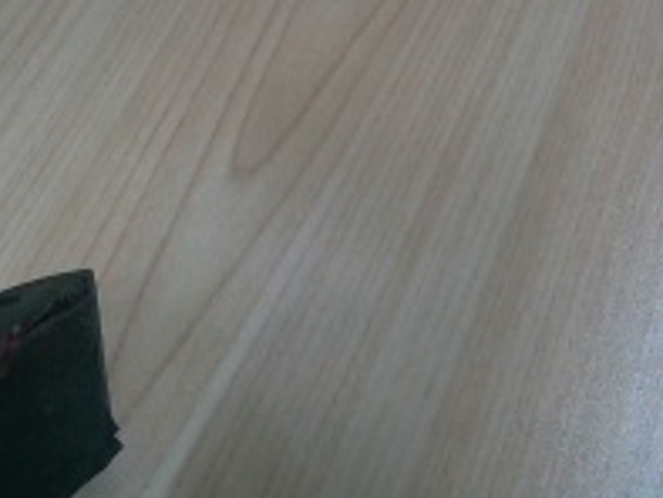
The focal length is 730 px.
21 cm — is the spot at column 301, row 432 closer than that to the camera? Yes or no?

Yes.

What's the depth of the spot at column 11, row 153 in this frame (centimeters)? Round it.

Around 14 cm.

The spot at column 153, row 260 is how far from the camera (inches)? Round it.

5 in from the camera.

